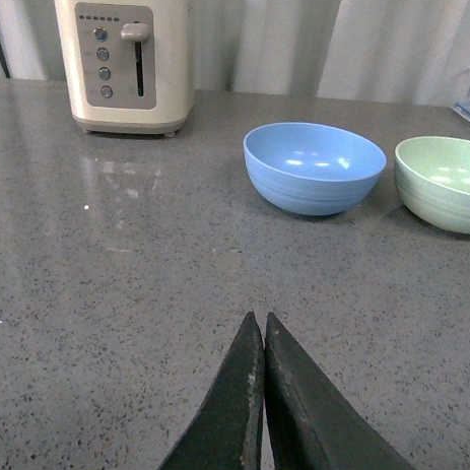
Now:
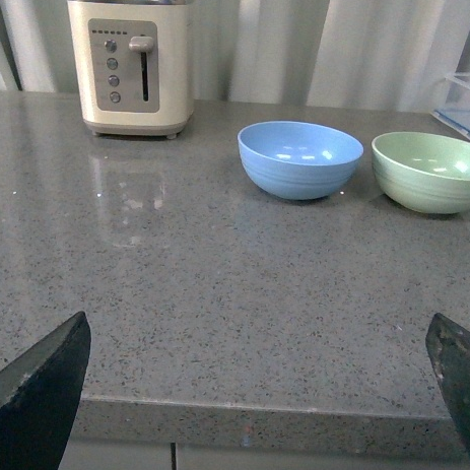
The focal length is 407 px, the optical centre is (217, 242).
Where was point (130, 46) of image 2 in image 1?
[122, 34]
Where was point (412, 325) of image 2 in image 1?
[448, 384]
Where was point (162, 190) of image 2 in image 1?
[158, 201]
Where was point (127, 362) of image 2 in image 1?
[109, 439]
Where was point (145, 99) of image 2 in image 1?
[140, 94]
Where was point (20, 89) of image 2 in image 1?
[7, 76]
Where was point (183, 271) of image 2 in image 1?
[179, 309]
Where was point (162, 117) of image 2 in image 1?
[159, 114]
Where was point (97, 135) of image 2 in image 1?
[88, 133]
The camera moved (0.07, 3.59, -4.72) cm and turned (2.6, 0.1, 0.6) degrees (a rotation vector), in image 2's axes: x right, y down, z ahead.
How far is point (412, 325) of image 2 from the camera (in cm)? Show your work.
Match in image 1: (448, 384)
Lens distortion: small
Without the rotation = (448, 384) rotated by (-2.6, -0.1, -0.6) degrees = (453, 402)
Disparity in y = 402 − 325 = 77 px
Pixels from centre = 402 − 242 = 160 px
Depth = (focal length × move down − pixels from centre × move ahead) / disparity = (407 × 3.59 − 160 × (-4.72)) / 77 = (1461.13 − (-755.2)) / 77 = 2216.33 / 77 = 28.8 cm
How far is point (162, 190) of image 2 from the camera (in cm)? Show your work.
Match in image 1: (158, 201)
Lens distortion: small
Without the rotation = (158, 201) rotated by (-2.6, -0.1, -0.6) degrees = (157, 220)
Disparity in y = 220 − 190 = 30 px
Pixels from centre = 220 − 242 = -22 px
Depth = (focal length × move down − pixels from centre × move ahead) / disparity = (407 × 3.59 − (-22) × (-4.72)) / 30 = (1461.13 − 103.84) / 30 = 1357.29 / 30 = 45.2 cm
